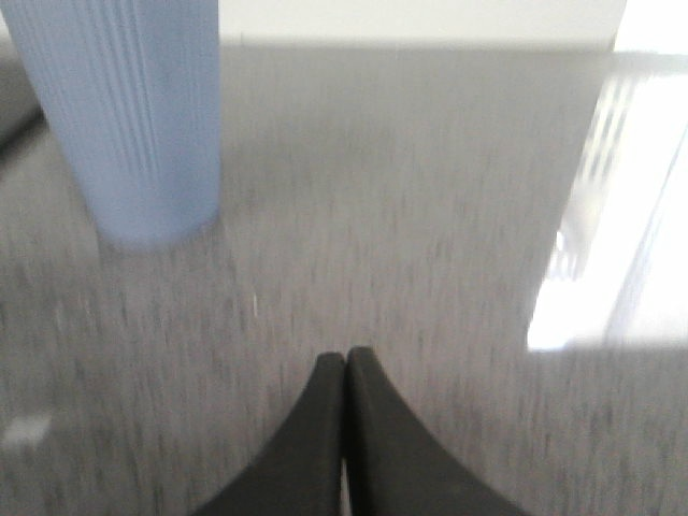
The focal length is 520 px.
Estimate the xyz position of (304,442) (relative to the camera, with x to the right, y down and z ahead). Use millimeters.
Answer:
(-6, 29, 78)

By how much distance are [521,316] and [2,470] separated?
180 mm

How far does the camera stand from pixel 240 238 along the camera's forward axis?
0.804 ft

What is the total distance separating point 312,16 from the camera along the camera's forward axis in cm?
50.8

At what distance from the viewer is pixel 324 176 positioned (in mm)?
301

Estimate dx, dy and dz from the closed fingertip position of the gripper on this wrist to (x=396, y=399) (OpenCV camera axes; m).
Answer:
(0.008, -0.005, -0.026)

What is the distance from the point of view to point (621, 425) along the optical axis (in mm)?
169

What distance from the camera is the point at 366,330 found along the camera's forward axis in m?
0.199

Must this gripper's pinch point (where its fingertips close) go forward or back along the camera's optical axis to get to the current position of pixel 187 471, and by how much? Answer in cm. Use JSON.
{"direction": "forward", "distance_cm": 3.3}

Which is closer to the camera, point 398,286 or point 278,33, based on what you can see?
point 398,286

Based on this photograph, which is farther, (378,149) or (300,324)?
(378,149)

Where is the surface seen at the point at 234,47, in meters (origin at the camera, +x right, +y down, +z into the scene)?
(-0.107, -0.187, 0.499)

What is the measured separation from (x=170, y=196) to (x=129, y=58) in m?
0.059

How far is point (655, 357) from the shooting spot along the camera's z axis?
19.4 centimetres

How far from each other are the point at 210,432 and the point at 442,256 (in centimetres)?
12.8

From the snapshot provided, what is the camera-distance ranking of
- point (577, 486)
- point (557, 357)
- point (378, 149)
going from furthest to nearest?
1. point (378, 149)
2. point (557, 357)
3. point (577, 486)

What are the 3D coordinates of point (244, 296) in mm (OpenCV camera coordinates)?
(-42, 20, 212)

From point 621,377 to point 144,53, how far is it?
0.200m

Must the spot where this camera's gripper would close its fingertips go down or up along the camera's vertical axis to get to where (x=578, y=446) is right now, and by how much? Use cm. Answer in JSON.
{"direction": "down", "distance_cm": 2.9}

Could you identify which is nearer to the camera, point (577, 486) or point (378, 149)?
point (577, 486)

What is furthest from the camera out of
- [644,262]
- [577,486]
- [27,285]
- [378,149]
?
[378,149]

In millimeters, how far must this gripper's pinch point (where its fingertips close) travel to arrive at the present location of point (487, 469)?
64

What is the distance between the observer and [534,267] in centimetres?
23.7

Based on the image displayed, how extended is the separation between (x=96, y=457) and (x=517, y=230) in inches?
7.99

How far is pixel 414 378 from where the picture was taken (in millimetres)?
181

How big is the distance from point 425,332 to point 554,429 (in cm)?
5.5

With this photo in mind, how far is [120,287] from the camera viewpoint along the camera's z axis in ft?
0.701
